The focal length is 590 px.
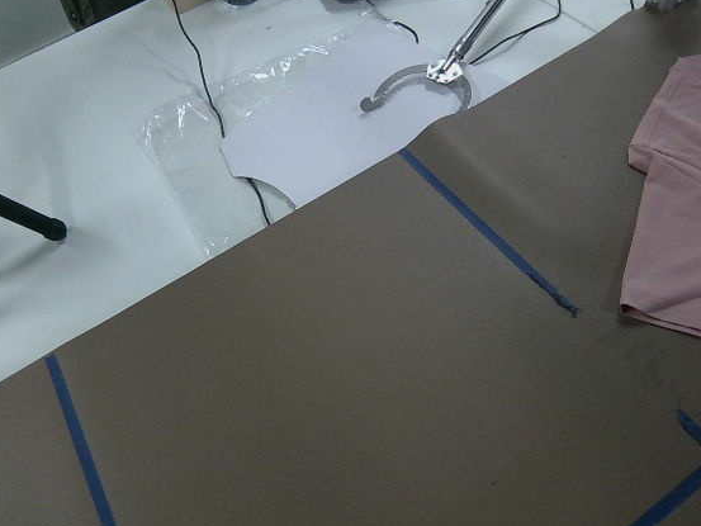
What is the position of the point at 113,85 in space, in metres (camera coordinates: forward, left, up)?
(0.937, 0.375, 0.281)

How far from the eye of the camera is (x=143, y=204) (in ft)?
2.569

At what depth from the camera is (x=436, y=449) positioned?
0.455m

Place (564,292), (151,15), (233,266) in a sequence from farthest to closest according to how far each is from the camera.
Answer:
(151,15)
(233,266)
(564,292)

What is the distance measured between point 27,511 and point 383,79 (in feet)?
2.177

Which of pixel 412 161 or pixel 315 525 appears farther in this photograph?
pixel 412 161

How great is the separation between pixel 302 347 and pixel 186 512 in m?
0.158

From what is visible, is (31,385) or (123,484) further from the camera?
(31,385)

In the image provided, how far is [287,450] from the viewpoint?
471 mm

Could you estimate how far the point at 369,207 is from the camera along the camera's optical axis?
59.4cm

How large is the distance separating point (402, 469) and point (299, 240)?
0.794ft

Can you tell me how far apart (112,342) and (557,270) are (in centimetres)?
41.2

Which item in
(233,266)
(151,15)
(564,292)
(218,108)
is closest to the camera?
(564,292)

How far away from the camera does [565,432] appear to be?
44.8 cm

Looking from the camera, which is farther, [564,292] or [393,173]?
[393,173]

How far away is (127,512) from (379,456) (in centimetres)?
20.1

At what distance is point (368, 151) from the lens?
2.540 ft

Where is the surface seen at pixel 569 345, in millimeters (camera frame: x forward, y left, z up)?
(486, -181, -68)

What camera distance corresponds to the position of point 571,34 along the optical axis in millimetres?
859

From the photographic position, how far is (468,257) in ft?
1.792

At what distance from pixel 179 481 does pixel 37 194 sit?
0.535 meters

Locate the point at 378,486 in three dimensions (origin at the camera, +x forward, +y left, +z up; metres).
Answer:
(0.446, -0.021, -0.169)

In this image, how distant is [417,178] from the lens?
0.606m
